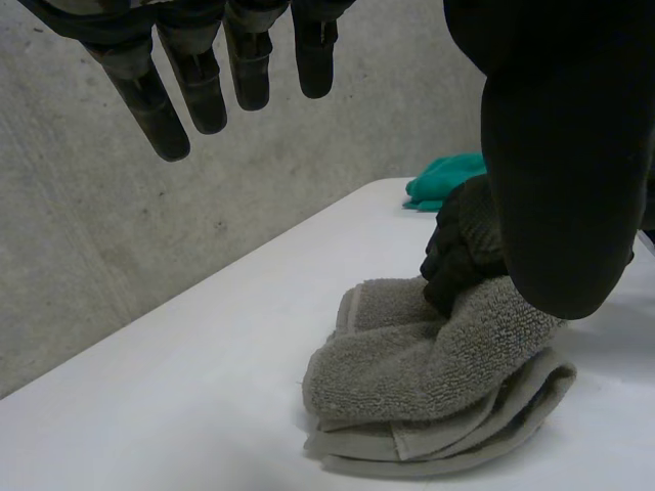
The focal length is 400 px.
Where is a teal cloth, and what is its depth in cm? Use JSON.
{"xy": [446, 173], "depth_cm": 69.8}
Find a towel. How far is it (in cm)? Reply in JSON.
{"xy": [478, 430], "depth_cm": 24.9}
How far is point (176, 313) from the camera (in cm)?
62.2
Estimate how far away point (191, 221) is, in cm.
70.4
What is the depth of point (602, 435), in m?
0.253
